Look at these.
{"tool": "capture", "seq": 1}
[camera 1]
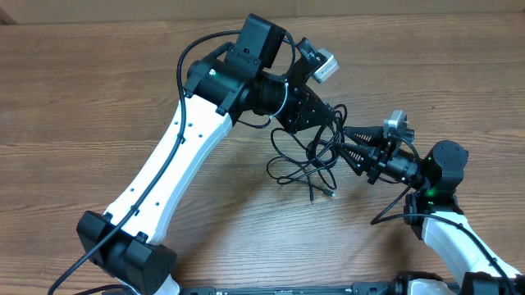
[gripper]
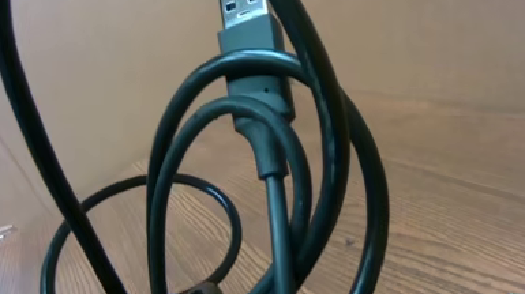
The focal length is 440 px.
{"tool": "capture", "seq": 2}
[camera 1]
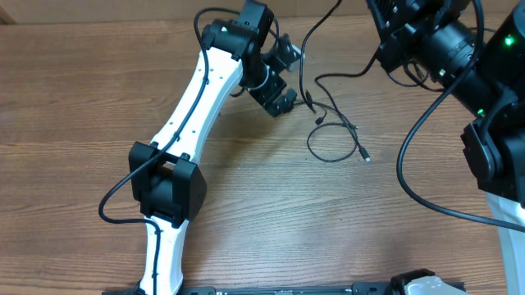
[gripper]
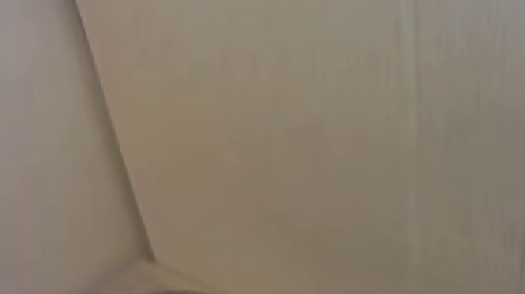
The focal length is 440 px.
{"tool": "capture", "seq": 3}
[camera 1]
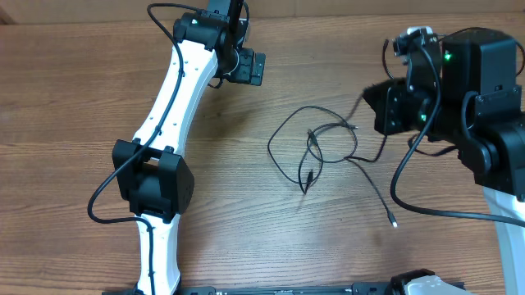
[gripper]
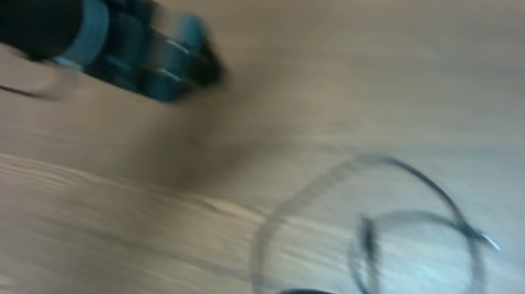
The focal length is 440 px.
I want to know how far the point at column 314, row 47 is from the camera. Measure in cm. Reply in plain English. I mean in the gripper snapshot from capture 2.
It's about 58.0 centimeters away.
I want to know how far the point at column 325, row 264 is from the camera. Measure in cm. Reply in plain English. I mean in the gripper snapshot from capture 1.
Approximately 43.6 centimeters.
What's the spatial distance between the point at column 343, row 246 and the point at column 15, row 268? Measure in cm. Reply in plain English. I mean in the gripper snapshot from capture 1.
It's about 57.2 centimeters.
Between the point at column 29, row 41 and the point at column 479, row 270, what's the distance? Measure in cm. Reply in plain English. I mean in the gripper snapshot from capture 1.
They're about 87.8 centimeters apart.
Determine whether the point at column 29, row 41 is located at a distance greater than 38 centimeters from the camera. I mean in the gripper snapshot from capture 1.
Yes.
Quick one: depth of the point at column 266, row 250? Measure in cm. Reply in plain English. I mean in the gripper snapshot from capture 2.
About 80.6 centimeters from the camera.
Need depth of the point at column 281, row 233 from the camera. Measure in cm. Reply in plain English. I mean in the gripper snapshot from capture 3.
It's roughly 49.4 centimeters from the lens.
